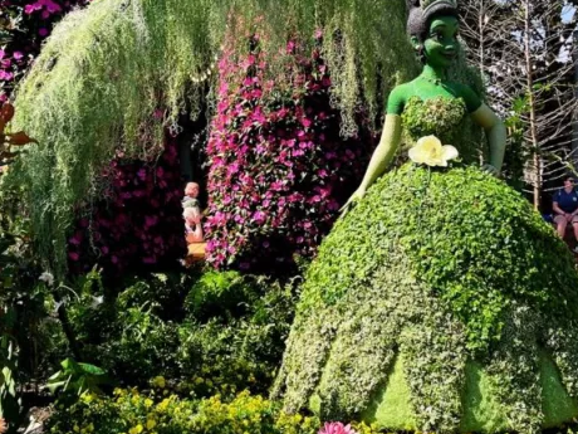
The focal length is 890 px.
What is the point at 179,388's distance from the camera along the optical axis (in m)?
4.70

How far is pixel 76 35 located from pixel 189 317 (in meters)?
2.29

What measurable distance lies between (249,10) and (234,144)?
230 cm

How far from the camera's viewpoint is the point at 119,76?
4364 millimetres

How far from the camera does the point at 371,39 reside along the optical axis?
16.4 feet

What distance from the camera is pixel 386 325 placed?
3.82m

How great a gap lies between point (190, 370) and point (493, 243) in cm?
198

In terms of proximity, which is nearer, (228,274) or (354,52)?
(354,52)

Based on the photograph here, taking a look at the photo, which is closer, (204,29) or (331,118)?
(204,29)

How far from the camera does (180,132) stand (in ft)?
25.1

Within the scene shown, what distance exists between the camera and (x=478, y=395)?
375 cm

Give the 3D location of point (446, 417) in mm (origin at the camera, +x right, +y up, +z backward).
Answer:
(649, -822, -3714)

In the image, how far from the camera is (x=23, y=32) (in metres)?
6.03

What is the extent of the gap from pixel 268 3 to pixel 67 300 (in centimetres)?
196

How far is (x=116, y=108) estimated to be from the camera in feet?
14.4

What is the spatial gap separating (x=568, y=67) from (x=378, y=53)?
773cm

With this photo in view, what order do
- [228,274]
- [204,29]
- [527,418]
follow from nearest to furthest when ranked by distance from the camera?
[527,418], [204,29], [228,274]

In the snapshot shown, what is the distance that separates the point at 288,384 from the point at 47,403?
118cm

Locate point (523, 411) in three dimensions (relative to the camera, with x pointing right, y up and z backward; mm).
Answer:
(964, -801, -3722)

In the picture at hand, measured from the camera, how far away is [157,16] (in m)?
4.34

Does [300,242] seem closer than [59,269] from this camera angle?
No

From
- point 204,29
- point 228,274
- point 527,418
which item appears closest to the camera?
point 527,418

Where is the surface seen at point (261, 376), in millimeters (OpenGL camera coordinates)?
(-153, -890, -4991)
